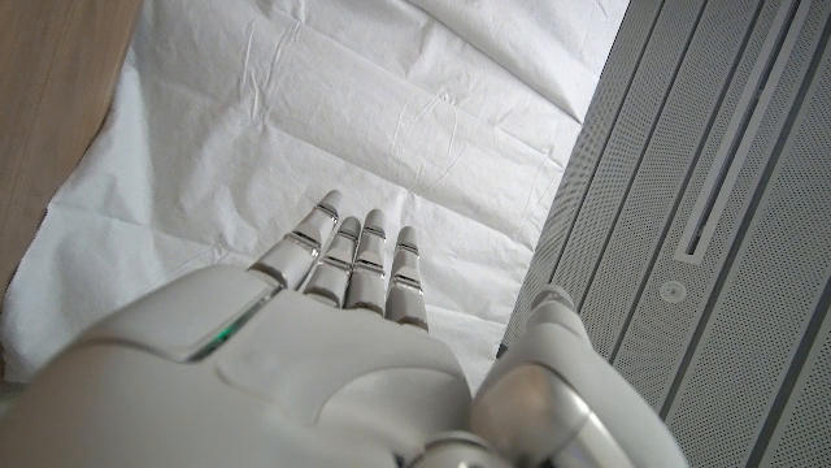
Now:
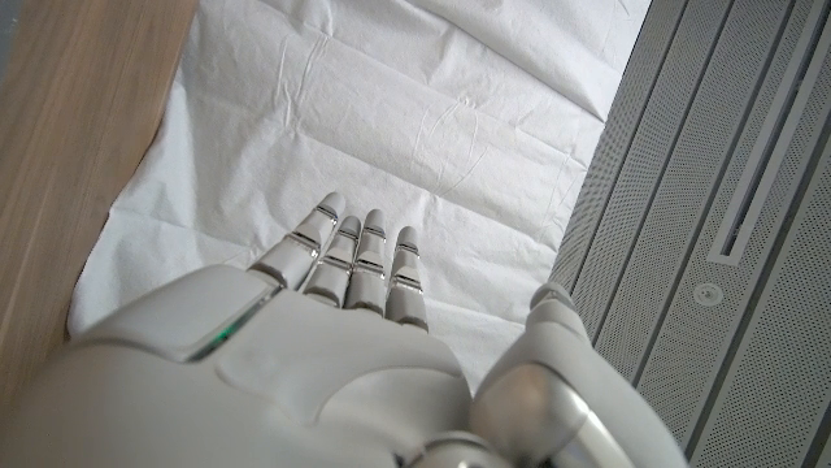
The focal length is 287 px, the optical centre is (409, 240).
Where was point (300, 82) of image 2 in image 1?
[269, 70]
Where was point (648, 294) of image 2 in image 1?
[619, 291]
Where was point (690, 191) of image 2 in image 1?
[659, 192]
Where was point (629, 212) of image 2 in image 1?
[603, 211]
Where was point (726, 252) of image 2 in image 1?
[690, 252]
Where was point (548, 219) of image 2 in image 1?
[526, 218]
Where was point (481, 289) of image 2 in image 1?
[458, 288]
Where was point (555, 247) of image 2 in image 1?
[532, 247]
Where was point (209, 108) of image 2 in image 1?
[166, 95]
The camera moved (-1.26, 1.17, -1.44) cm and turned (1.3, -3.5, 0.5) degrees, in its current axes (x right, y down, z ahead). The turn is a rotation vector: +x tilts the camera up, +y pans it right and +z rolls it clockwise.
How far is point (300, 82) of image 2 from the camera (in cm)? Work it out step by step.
Match in image 1: (269, 70)
Lens distortion: small, but non-square pixels can throw off triangulation
Depth by eye: about 52.1 cm
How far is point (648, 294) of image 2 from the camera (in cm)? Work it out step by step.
Match in image 1: (619, 291)
Lens distortion: small
With the camera's turn undone = (619, 291) rotated by (-1.3, 3.5, -0.5) degrees = (649, 298)
Shift in y = 298 - 294 = 4 px, too small to triangulate
Depth by eye: about 114.1 cm
